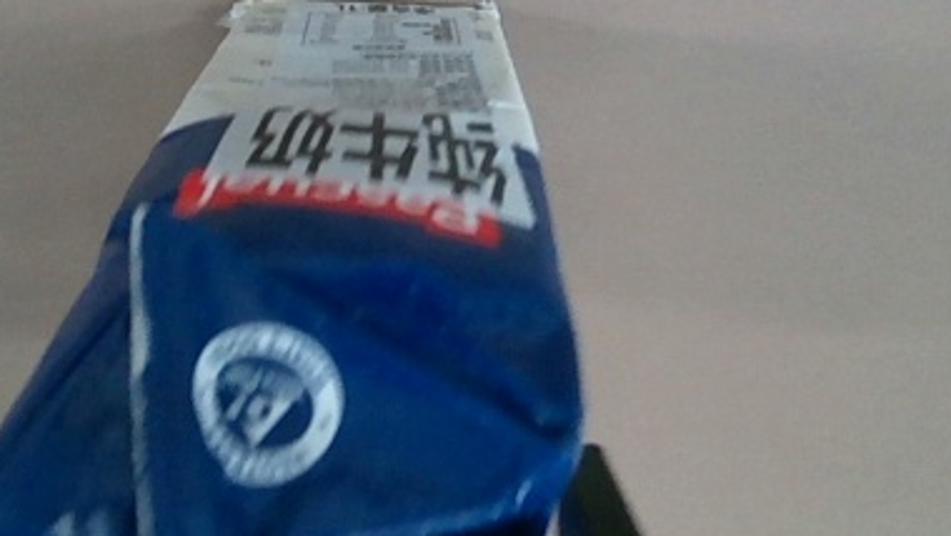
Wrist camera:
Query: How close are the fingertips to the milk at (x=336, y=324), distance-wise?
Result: 0.060 m
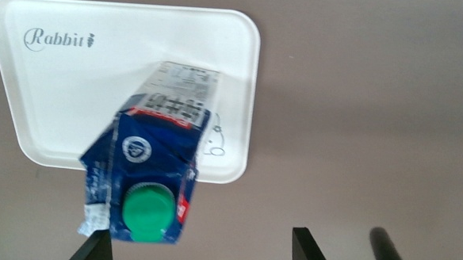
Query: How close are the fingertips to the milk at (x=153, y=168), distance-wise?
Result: 0.052 m
